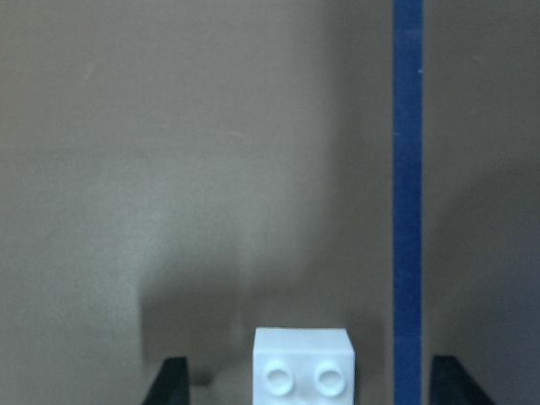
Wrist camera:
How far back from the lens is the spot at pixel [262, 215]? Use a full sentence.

In this image, the depth of the spot at pixel [262, 215] is roughly 16 centimetres.

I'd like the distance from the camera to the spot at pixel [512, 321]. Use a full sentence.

The spot at pixel [512, 321] has a depth from the camera of 16 centimetres.

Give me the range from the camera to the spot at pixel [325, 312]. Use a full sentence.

The camera sees the spot at pixel [325, 312] at a depth of 16 centimetres.

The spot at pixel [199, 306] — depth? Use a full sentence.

The camera depth at the spot at pixel [199, 306] is 16 centimetres.

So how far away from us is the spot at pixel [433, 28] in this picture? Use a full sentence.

The spot at pixel [433, 28] is at a depth of 15 centimetres.

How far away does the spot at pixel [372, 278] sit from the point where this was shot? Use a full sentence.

The spot at pixel [372, 278] appears at a camera distance of 16 centimetres.

